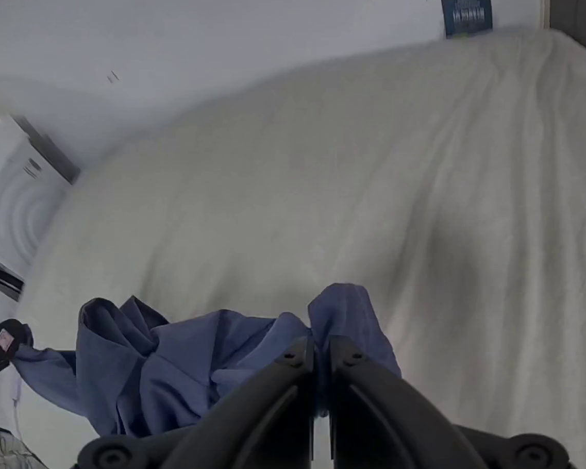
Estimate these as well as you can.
Query: The spot at pixel x=425, y=246 further away than the spot at pixel x=78, y=116? Return JSON.
Result: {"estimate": false}
Query: What's the camera depth reading for the spot at pixel x=124, y=68, in centimeters? Return JSON.
Result: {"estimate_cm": 89.1}
Query: Which is the more faraway one, the spot at pixel x=364, y=56 or the spot at pixel x=548, y=62? Return JSON.
Result: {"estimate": "spot at pixel x=364, y=56"}
Query: Can you tell how far the spot at pixel x=249, y=404 is from the camera, in centimeters? Return JSON.
Result: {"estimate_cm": 7.0}
